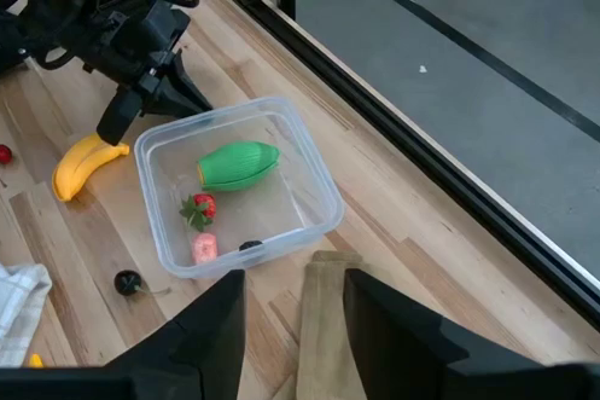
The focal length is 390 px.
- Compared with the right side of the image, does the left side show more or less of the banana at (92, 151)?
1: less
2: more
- 2
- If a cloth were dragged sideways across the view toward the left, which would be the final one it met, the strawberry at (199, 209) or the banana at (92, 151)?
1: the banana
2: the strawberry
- 1
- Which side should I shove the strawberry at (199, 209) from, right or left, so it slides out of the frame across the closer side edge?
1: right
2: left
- 1
